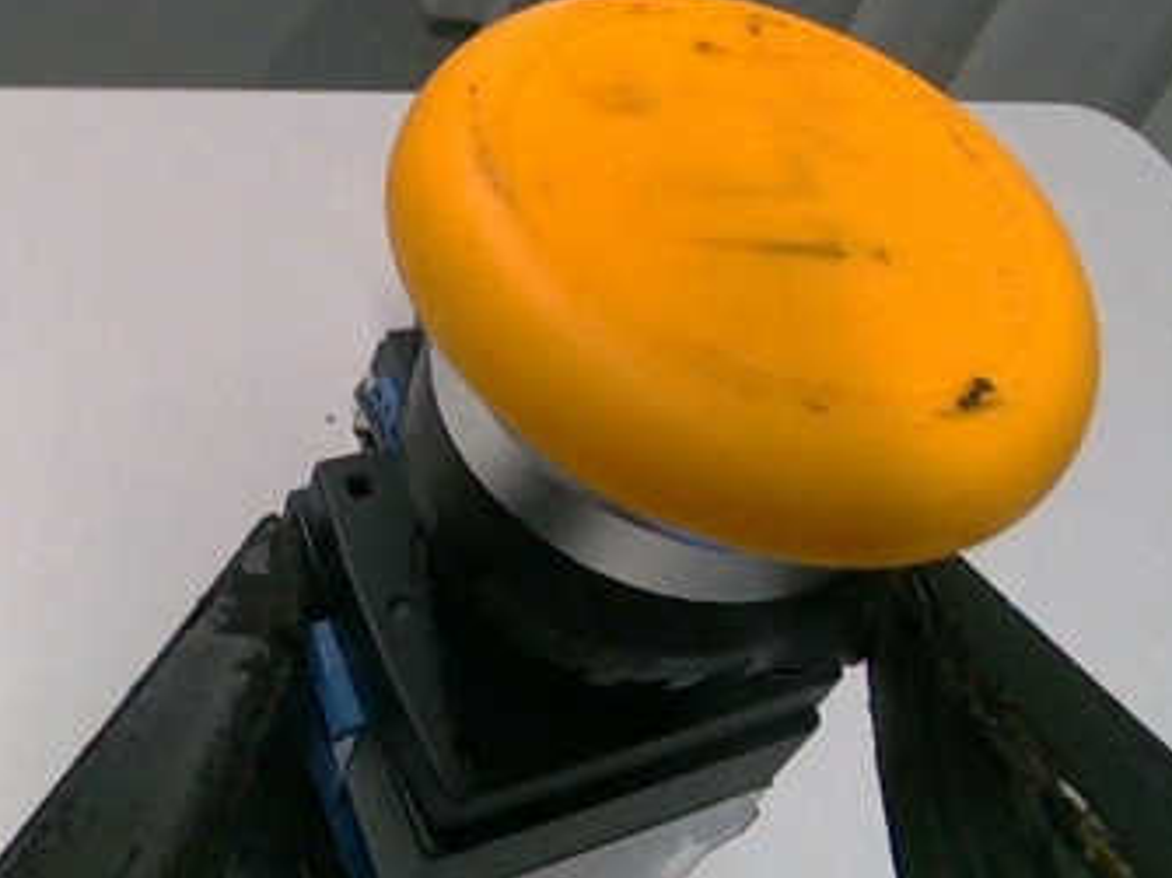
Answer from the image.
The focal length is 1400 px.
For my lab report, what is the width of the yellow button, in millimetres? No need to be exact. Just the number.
38
